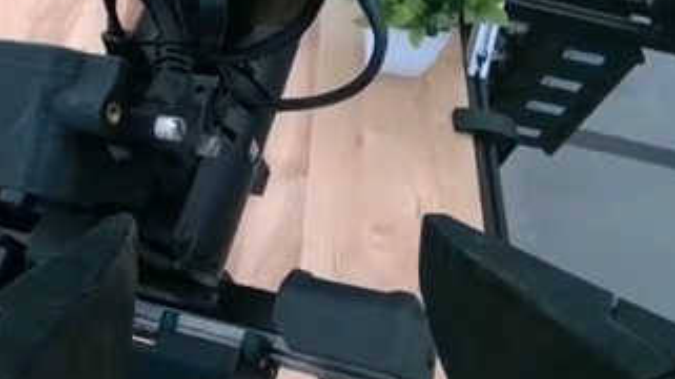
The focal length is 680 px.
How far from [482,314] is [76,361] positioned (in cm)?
5.0

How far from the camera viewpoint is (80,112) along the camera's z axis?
5.82 inches

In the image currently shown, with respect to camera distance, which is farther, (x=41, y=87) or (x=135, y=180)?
(x=135, y=180)

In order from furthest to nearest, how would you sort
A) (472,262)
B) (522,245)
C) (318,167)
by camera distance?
(522,245) > (318,167) > (472,262)

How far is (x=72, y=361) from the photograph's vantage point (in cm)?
7.1

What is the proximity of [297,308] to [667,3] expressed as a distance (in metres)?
0.772

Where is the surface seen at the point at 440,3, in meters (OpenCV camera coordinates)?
(0.084, -0.156, 0.580)

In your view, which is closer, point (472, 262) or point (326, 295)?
point (472, 262)

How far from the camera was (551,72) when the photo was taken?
0.836 m

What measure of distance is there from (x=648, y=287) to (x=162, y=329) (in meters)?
1.832

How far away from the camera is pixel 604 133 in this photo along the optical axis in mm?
2121

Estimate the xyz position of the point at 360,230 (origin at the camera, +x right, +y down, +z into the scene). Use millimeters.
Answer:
(16, 32, 556)

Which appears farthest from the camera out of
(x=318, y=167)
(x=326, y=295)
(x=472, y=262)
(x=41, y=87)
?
(x=318, y=167)

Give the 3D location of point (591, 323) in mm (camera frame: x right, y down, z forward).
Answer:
(25, 13, 76)

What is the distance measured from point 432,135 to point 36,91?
0.518m

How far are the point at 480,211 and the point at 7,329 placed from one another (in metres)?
0.560

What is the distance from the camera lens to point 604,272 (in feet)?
5.924

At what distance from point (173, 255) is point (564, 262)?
171.5cm

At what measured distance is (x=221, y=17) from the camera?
0.189 m

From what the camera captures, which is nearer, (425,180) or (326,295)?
(326,295)

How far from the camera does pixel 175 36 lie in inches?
7.46

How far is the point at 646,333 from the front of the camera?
0.074m

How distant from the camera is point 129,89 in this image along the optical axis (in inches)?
6.17
